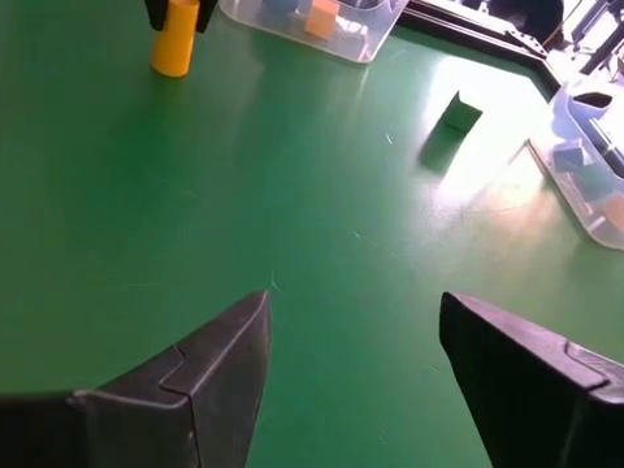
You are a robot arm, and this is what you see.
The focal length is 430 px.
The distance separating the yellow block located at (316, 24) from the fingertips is 43.1 centimeters.
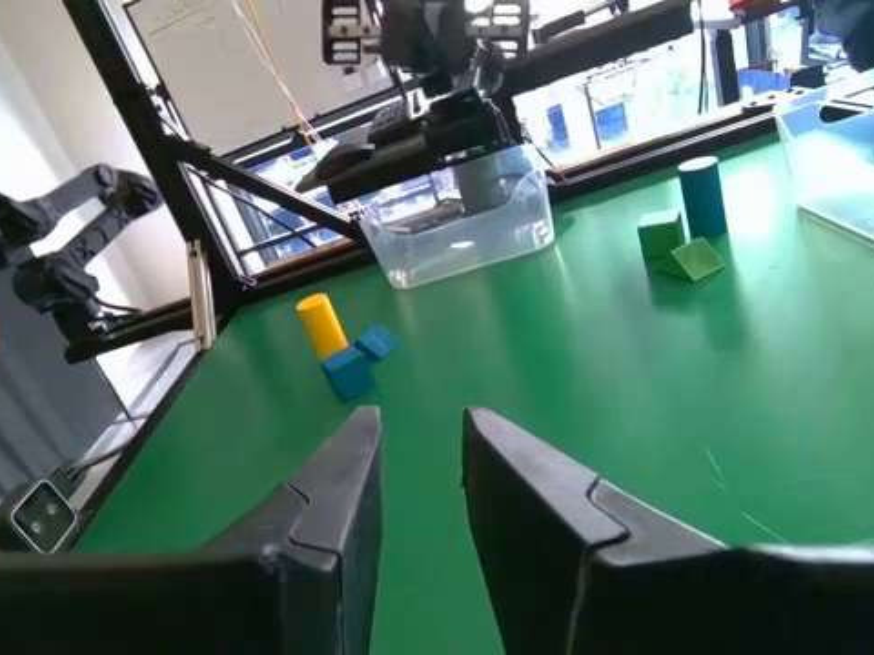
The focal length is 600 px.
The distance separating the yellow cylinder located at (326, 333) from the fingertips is 43.3 centimeters.
